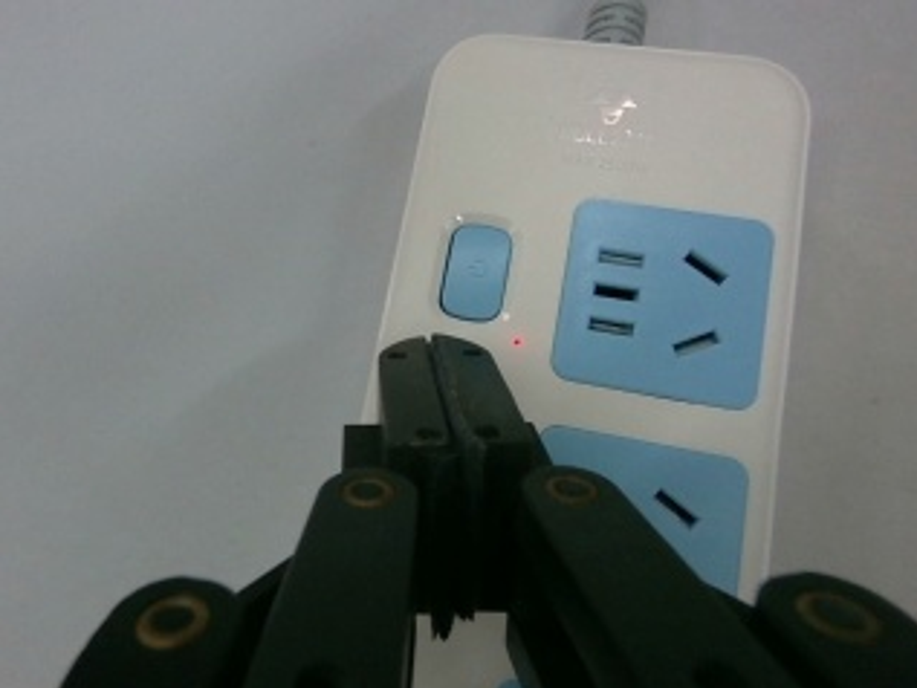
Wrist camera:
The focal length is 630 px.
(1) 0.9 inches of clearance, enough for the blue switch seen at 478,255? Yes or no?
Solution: Yes.
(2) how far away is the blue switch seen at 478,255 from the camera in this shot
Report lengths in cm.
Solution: 11.7 centimetres.
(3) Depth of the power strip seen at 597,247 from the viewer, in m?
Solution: 0.114 metres.
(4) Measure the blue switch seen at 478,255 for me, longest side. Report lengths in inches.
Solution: 0.7 inches.
